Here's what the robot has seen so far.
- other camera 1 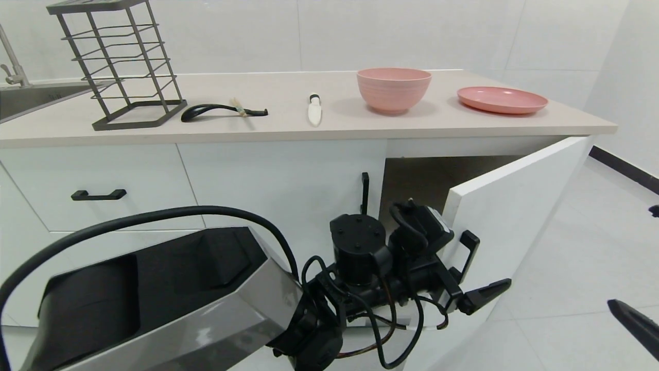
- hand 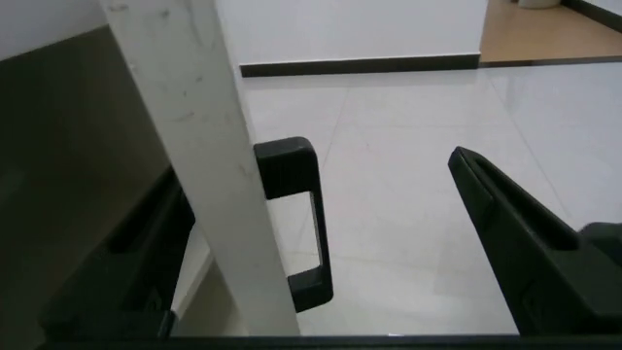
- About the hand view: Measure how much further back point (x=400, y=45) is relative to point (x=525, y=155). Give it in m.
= 0.494
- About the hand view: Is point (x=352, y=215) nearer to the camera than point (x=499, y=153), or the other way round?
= point (x=352, y=215)
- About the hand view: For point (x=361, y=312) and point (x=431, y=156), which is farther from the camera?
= point (x=431, y=156)
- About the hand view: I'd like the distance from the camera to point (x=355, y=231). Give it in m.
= 0.850
